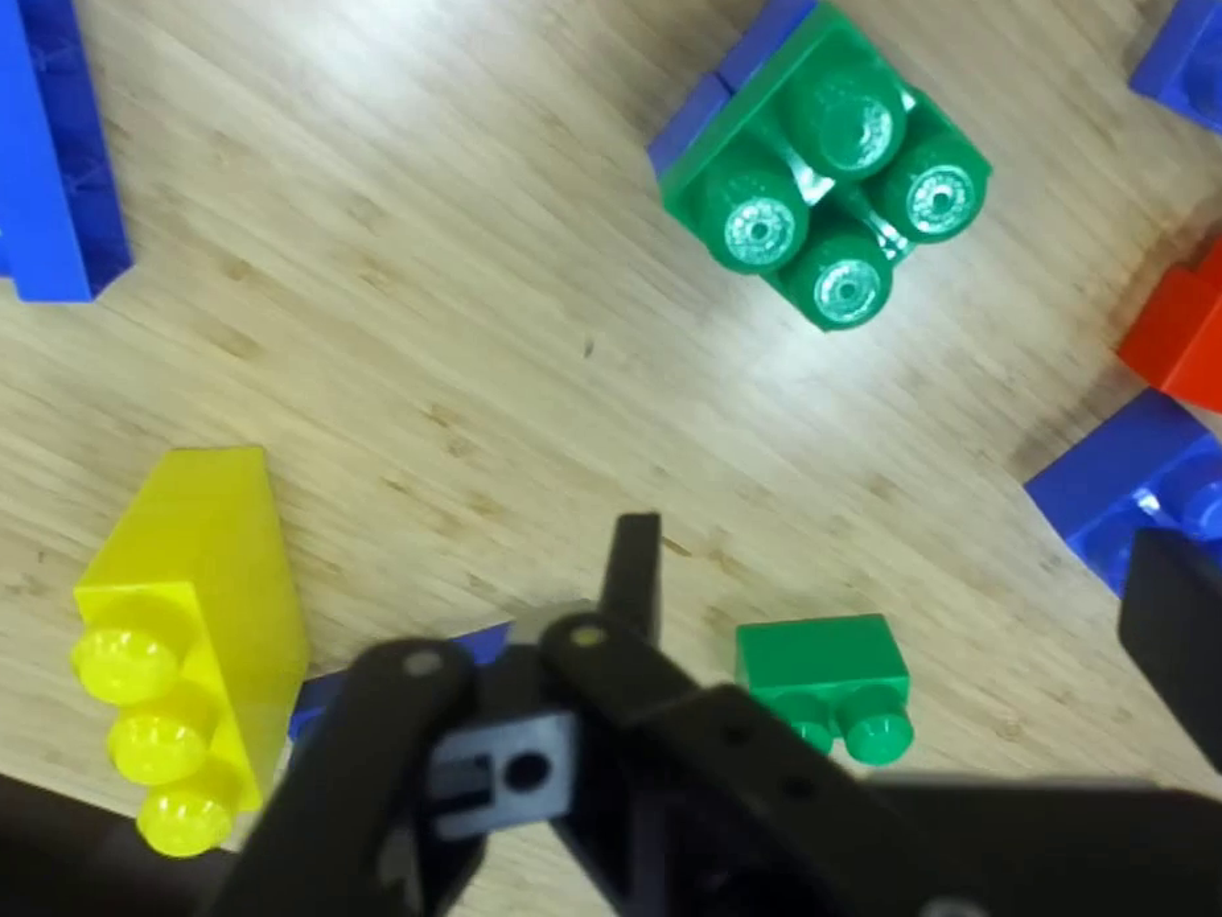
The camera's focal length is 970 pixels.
width of the green block at <830, 175> in scene: 6 centimeters.
